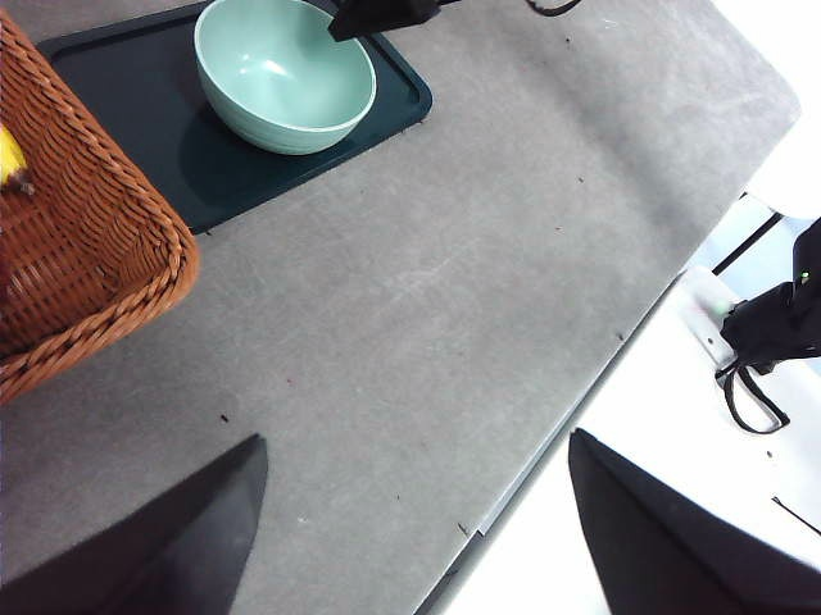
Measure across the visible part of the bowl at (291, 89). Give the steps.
Physical size ≈ 12.2 cm
Edges: (200, 77), (375, 77)
Apparent size = 375 − 200 = 175 px
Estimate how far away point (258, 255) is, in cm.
38.6
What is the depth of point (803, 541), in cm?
46.9
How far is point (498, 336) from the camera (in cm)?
43.7
